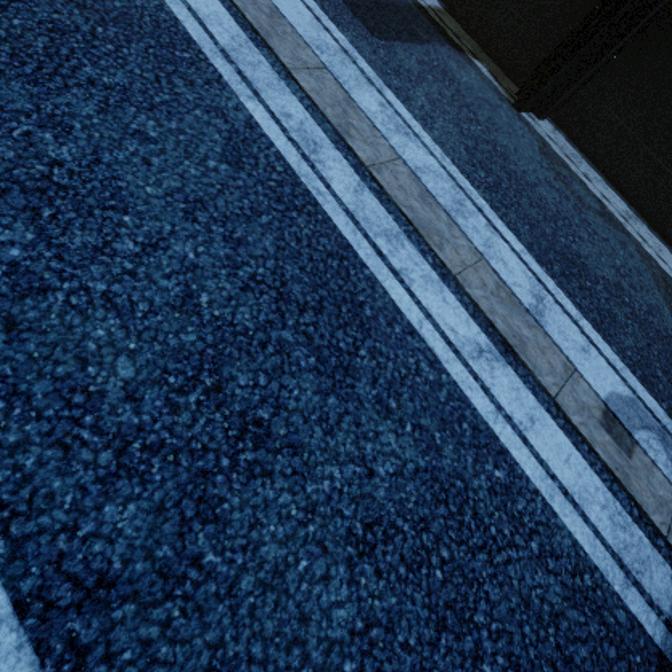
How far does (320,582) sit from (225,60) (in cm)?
402

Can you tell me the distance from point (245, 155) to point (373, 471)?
243 cm

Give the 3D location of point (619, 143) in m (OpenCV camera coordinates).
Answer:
(4.19, -2.89, 7.63)

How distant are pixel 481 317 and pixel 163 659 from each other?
3291 millimetres

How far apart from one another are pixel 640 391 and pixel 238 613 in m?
4.40

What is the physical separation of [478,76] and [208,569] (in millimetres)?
7443

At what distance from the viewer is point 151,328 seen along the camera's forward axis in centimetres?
269

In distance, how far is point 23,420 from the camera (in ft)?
7.15

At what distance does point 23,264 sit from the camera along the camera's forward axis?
247 cm

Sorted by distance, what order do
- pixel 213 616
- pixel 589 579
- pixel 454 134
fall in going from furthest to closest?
pixel 454 134
pixel 589 579
pixel 213 616

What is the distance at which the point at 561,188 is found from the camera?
6.76 m

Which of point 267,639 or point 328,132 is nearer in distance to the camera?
point 267,639

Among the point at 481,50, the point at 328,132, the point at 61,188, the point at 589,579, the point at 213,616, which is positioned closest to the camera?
the point at 213,616

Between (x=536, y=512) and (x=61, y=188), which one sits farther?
(x=536, y=512)

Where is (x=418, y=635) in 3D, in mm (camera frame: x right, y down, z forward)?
(395, 1458, 2739)

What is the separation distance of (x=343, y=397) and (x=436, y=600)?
1148 millimetres

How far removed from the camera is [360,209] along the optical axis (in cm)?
419

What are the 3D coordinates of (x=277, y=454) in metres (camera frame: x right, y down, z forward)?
(-0.32, 0.60, 2.76)

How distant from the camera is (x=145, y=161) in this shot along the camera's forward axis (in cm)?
320

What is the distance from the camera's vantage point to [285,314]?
10.6 ft

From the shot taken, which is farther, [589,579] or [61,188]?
[589,579]

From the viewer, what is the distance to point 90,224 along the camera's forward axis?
2.77 m

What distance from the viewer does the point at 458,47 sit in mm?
7544
